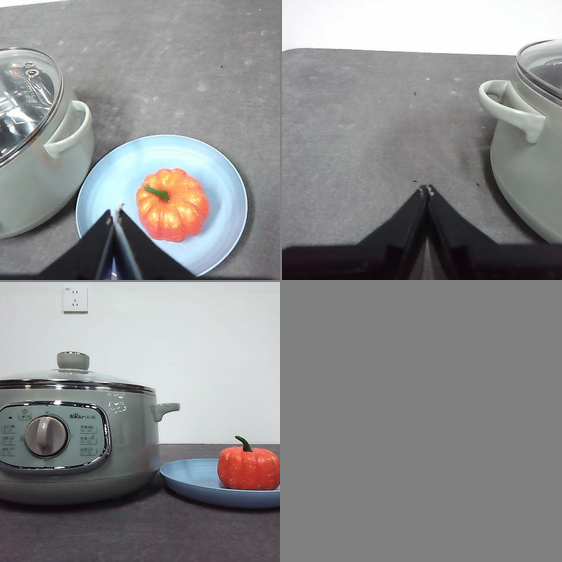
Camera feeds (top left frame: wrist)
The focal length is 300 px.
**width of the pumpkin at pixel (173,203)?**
Approx. 7.4cm.

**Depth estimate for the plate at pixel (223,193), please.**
Approx. 35.9cm.

